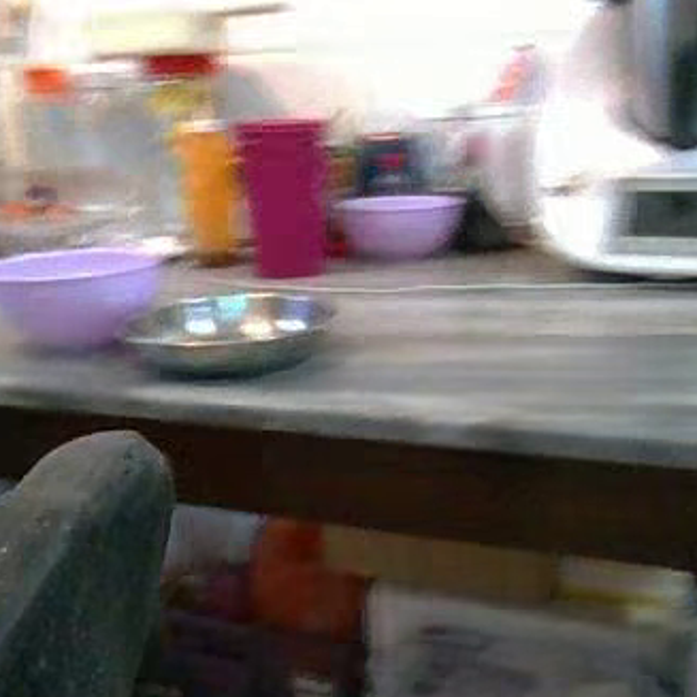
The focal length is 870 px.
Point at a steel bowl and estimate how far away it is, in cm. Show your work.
Position in the image: (233, 325)
Opposite edges: (128, 332), (325, 332)
Apparent span = 325 - 128 = 197 px
Actual span ≈ 15.1 cm
Distance from the camera = focal length × actual span / apparent span = 870 × 15.1 / 197 = 66.7 cm
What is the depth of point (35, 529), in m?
0.07
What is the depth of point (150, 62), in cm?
121.4
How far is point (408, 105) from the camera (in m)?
1.17
